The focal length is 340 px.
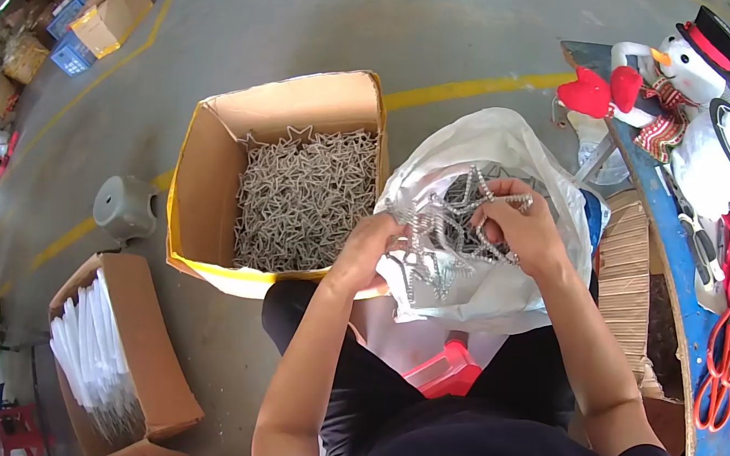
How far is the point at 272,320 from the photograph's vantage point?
0.617 meters

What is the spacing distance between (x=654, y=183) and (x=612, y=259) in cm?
36.3

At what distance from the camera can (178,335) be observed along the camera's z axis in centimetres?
107.8

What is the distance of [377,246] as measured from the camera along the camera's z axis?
1.251 feet

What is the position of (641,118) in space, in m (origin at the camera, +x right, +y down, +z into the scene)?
(0.441, -0.200, 0.391)

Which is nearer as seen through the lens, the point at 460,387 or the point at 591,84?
the point at 591,84

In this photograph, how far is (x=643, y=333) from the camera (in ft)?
1.691

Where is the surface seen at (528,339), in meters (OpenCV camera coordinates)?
(0.304, 0.203, 0.548)

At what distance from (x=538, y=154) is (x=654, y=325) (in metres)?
0.794

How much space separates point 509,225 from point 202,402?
1.158m

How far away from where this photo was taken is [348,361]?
1.745ft

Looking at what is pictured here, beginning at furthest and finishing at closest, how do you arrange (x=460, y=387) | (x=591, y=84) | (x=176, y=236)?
(x=176, y=236)
(x=460, y=387)
(x=591, y=84)

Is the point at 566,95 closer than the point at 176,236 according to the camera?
Yes

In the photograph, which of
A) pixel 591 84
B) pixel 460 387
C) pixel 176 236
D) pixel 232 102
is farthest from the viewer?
pixel 232 102

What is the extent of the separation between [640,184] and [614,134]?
0.308 ft

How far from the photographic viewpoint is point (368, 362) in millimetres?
532

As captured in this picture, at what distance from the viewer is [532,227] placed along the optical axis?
31.5 centimetres

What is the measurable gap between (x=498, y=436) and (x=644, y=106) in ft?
2.000

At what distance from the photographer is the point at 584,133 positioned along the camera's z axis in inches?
41.18

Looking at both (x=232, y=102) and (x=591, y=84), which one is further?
(x=232, y=102)

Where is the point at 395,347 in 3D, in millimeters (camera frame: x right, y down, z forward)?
(92, 377, 1012)

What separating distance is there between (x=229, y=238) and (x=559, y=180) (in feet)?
3.019

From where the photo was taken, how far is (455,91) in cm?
116.9
